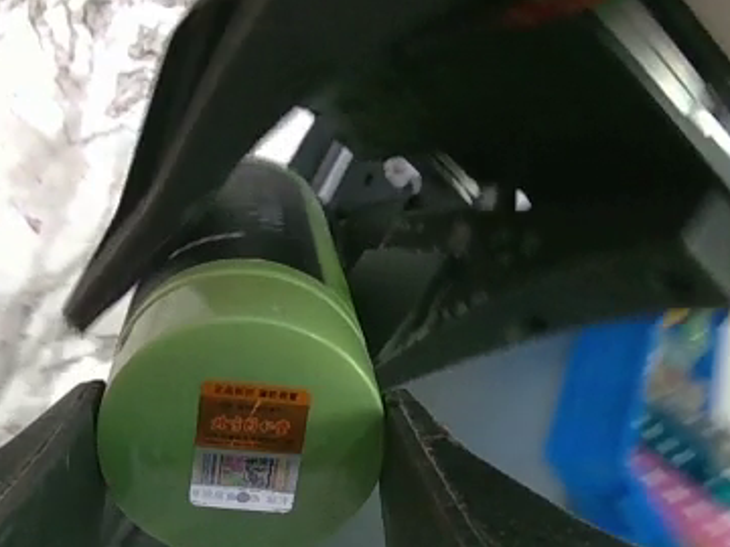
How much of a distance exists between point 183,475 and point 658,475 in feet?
2.442

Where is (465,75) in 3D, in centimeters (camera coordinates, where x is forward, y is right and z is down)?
(15.4, 1.8, -3.7)

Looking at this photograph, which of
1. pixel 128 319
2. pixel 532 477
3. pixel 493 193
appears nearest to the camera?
pixel 128 319

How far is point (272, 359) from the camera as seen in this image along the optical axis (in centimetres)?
12.6

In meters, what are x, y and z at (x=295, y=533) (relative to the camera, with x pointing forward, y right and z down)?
(0.139, -0.013, 0.046)

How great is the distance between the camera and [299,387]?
0.422 ft

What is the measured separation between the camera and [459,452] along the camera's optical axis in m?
0.107

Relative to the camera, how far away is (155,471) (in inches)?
5.14

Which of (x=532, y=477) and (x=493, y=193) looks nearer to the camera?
(x=493, y=193)

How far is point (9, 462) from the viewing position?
3.86 inches

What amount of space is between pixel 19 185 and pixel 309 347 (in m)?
0.298

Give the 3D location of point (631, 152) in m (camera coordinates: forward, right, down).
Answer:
(0.143, 0.046, -0.021)

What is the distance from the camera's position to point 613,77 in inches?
5.12

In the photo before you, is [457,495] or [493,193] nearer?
[457,495]

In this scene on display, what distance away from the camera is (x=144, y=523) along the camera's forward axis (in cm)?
13.6

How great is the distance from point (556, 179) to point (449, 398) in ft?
1.698

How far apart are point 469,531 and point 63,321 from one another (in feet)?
1.122

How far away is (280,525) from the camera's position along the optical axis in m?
0.138

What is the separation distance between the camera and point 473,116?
0.164 m

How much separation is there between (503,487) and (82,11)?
0.399 m

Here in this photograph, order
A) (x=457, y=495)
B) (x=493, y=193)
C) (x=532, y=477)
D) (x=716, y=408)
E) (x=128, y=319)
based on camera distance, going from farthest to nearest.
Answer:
(x=716, y=408) > (x=532, y=477) > (x=493, y=193) > (x=128, y=319) > (x=457, y=495)

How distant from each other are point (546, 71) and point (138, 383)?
85 millimetres

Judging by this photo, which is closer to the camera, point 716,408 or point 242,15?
point 242,15
